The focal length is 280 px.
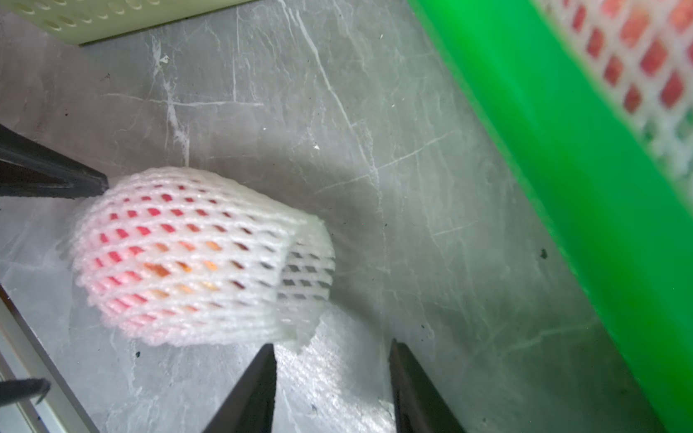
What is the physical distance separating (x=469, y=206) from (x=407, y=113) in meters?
0.05

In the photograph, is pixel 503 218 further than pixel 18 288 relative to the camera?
No

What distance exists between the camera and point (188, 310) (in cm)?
10.1

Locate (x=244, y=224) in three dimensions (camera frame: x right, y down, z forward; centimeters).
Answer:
(-3.9, 0.3, 10.6)

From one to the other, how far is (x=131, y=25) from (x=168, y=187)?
0.16 meters

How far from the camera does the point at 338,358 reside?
5.55 inches

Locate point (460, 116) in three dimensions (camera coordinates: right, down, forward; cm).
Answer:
(5.7, -4.7, 14.1)

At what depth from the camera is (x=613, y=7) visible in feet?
0.26

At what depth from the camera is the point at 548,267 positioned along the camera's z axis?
0.416 feet

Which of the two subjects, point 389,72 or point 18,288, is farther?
point 18,288

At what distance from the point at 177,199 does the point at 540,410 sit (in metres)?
0.17

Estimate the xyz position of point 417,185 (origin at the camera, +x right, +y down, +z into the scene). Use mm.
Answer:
(35, -15, 142)

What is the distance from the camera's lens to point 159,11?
178 millimetres

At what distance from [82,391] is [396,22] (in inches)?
11.02

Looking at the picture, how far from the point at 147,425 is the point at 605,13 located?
26.1 cm

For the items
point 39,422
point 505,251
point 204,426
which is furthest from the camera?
point 39,422

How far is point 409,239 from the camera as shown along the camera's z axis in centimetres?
14.0

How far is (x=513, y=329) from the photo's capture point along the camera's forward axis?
127 millimetres

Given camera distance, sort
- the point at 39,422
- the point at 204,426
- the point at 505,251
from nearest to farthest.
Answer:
the point at 505,251 < the point at 204,426 < the point at 39,422

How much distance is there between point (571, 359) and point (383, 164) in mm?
111

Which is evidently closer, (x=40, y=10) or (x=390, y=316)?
(x=390, y=316)

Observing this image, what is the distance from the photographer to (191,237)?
105 millimetres

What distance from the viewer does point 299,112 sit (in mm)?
161
